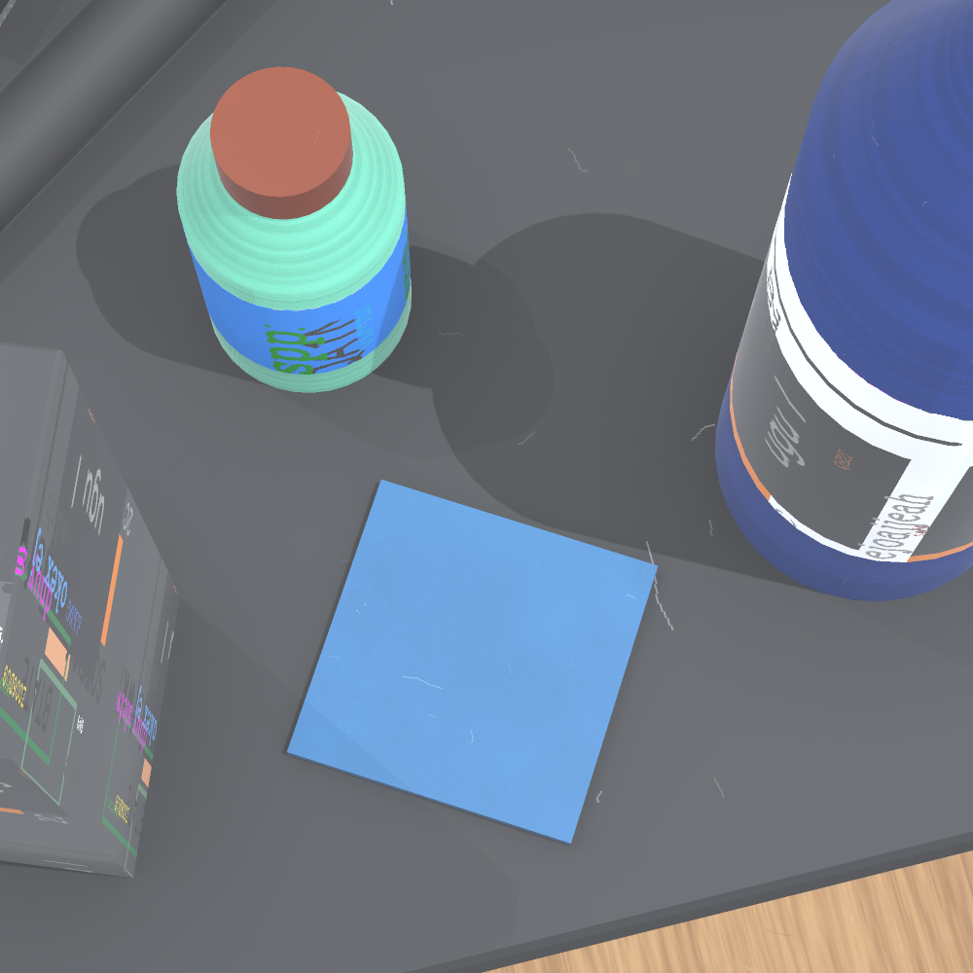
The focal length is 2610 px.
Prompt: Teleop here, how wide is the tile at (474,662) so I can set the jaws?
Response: 7.1 centimetres

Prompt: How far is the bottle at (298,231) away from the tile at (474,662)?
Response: 12.1 centimetres

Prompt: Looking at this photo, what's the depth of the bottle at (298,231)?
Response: 56.9 centimetres

